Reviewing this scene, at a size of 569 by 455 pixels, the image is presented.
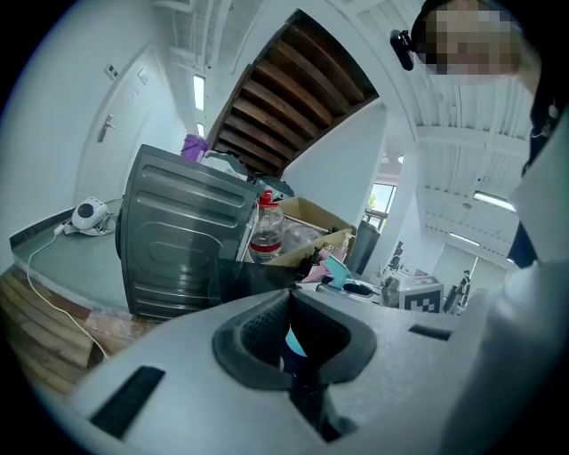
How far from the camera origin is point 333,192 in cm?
140.3

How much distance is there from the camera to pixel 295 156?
1.957m

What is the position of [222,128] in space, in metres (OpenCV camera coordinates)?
(-0.879, -1.369, 1.527)

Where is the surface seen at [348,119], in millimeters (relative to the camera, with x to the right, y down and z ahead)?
(792, -1341, 1326)

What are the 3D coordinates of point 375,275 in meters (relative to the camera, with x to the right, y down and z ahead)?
(1.008, 0.559, 1.290)

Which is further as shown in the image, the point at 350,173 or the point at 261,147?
the point at 261,147

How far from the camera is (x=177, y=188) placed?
38.7 cm

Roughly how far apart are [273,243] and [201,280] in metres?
0.426

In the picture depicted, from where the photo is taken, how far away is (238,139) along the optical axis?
5.637 ft

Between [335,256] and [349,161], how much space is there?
1179 mm

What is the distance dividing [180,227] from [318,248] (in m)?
0.603

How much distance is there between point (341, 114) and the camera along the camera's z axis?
1.319 meters

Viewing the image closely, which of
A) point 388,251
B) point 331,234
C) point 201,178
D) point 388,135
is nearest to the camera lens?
point 201,178

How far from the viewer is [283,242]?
85.2cm

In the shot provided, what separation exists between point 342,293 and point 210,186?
0.515 m

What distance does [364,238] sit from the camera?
58.54 inches

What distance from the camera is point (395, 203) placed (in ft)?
5.104

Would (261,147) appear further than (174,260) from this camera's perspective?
Yes

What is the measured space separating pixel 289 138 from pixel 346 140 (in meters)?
0.770

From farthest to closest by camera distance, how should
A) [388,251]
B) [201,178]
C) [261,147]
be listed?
[261,147], [388,251], [201,178]

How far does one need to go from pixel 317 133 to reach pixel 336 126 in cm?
28.0

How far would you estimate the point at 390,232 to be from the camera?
1.532 metres

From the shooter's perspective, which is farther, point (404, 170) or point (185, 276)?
point (404, 170)
